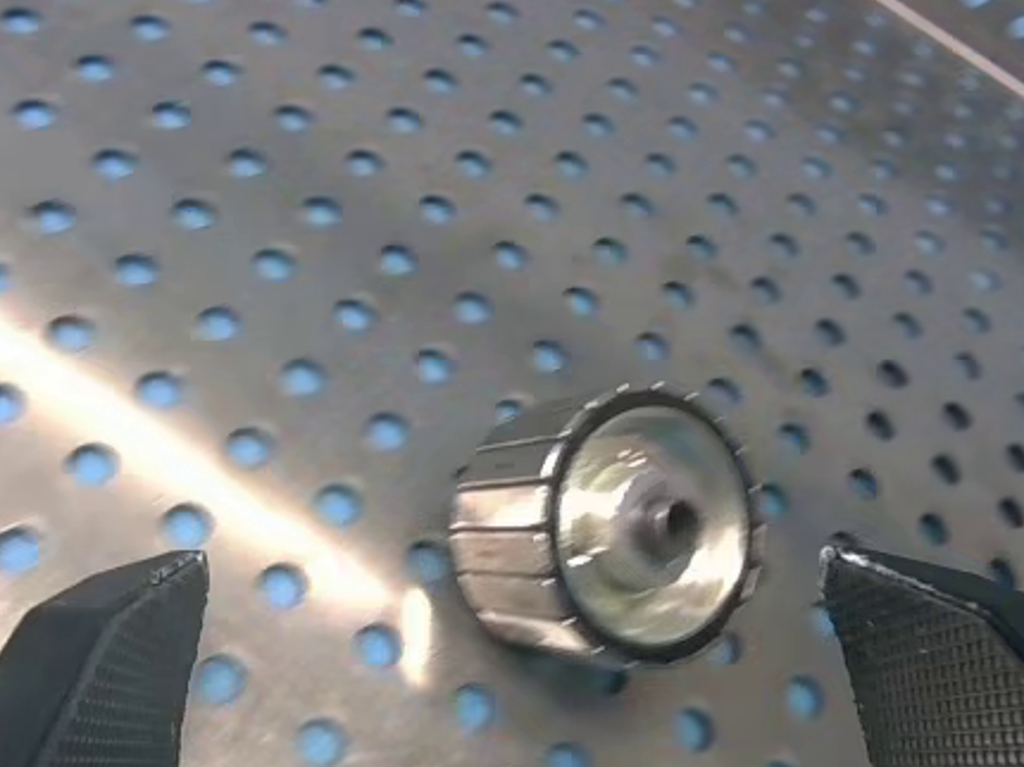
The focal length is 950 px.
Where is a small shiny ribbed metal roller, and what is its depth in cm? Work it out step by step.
Location: (606, 534)
Endpoints: (452, 556), (753, 506)
Size in the image = sqrt((753 - 452)^2 + (556 - 506)^2) = 305 px
Physical size: about 4.7 cm
Depth = focal length * physical size / size in the image = 950 * 4.7 / 305 = 14.6 cm
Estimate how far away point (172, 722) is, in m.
0.089
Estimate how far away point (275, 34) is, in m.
0.196
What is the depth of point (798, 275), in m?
0.215
